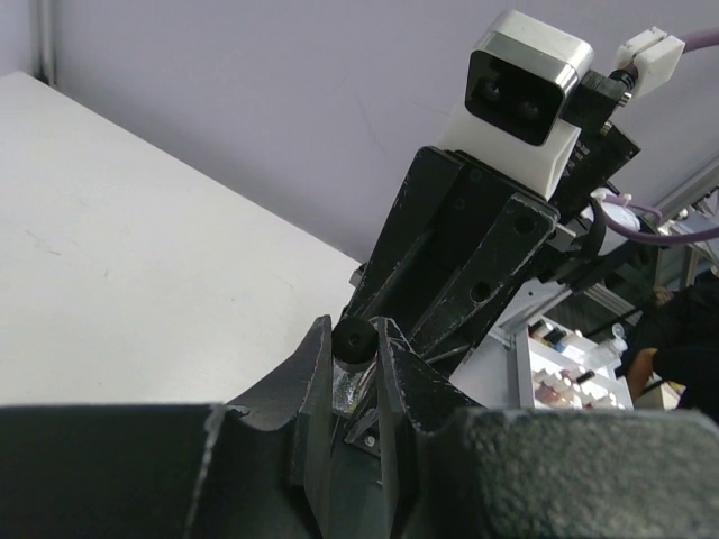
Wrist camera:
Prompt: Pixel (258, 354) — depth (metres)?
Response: About 0.636 metres

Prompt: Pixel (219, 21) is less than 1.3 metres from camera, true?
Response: Yep

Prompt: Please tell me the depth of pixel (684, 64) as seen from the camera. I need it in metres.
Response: About 0.562 metres

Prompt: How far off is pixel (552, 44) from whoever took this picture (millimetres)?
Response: About 169 millimetres

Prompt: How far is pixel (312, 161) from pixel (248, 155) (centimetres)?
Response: About 12.4 centimetres

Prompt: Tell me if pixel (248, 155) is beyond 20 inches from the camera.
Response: Yep

